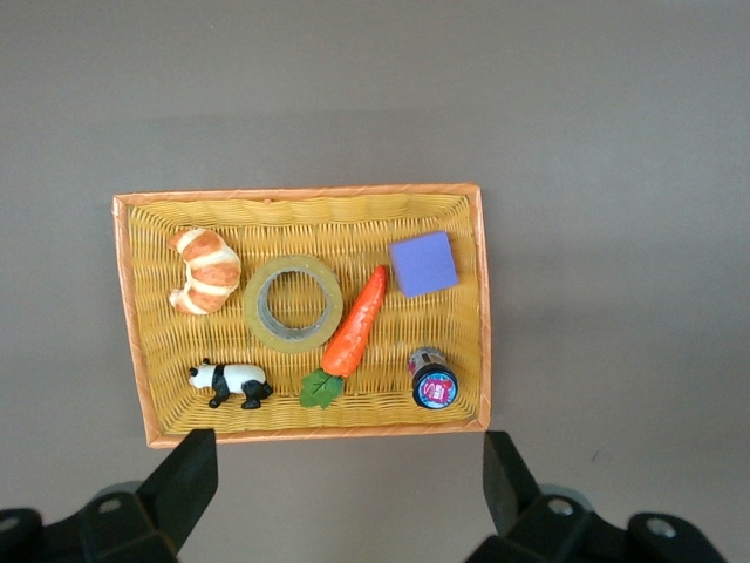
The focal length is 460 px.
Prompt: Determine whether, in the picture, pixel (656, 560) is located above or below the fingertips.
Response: below

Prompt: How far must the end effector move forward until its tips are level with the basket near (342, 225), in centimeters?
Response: 39.8 cm

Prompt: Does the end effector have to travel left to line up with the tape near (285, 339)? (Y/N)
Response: Y

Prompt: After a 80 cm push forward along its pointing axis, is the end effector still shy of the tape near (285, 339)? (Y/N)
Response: N

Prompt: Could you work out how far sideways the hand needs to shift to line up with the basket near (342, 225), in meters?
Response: left: 0.034 m

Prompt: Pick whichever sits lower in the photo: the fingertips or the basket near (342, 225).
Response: the fingertips

